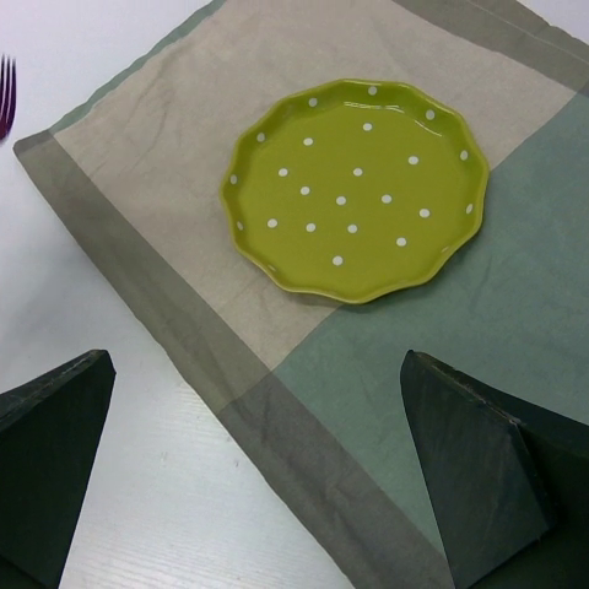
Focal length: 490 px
With the wrist camera held in place, toward which side should the placemat @ column 536, row 307 be moved to centre it horizontally in the image?
left
Is the yellow-green dotted plate @ column 354, row 187 out of reach for the gripper fingertips if they can only go 40 centimetres in a straight line? Write 1 for yes and 0 for no.
0
To drag the placemat @ column 536, row 307 across to the yellow-green dotted plate @ column 354, row 187, does it go up or down in the image?
up
Would the fingertips undershoot the level of the placemat @ column 536, row 307 were the gripper moved 8 centimetres forward along its axis? Write 1 for yes and 0 for no.
1
